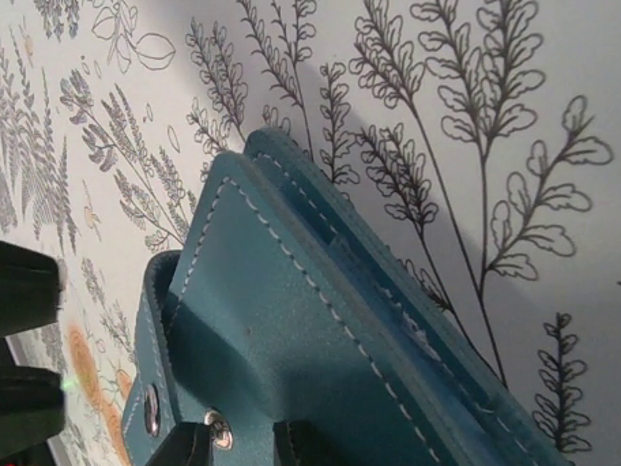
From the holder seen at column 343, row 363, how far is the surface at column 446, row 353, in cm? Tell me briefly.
~1.4 cm
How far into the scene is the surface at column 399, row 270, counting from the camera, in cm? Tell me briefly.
It's about 8.7 cm away.
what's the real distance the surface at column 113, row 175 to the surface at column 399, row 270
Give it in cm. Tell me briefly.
It comes to 11.4 cm.
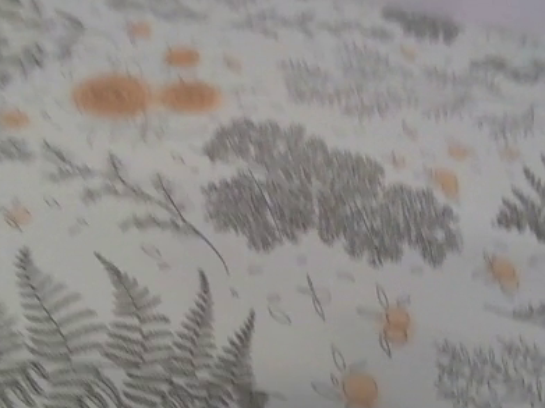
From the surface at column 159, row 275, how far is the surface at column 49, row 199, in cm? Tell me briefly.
~6.3 cm
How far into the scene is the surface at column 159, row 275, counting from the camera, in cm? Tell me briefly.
It's about 23.9 cm away.
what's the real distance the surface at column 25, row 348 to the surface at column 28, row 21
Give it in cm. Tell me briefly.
It comes to 22.7 cm.
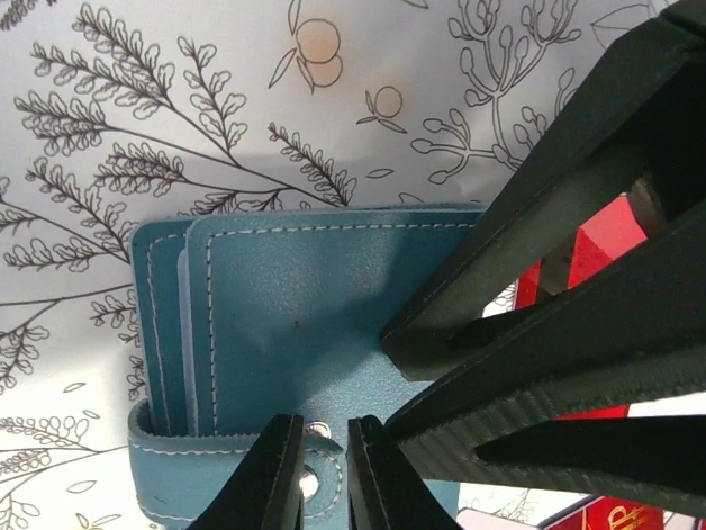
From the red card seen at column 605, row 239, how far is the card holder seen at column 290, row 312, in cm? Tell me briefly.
~9.8 cm
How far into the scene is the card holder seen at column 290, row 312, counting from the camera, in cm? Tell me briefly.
It's about 9.9 cm away.
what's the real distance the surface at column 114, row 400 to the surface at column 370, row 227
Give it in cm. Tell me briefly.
It comes to 7.1 cm.
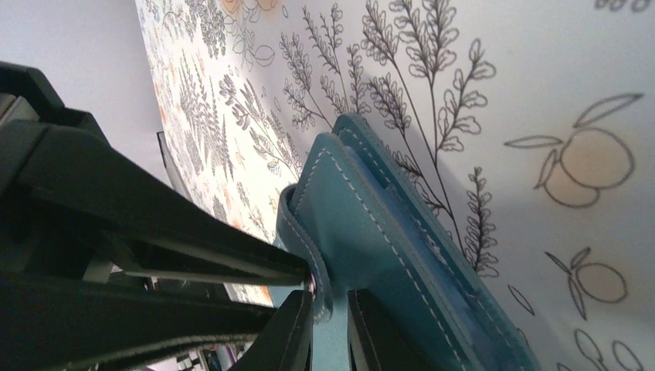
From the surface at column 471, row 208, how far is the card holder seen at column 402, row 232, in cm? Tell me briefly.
~1.6 cm
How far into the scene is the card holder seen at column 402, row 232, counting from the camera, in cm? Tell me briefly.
It's about 7.5 cm away.
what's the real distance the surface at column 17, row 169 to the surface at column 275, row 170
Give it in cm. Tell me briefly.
It comes to 9.9 cm.
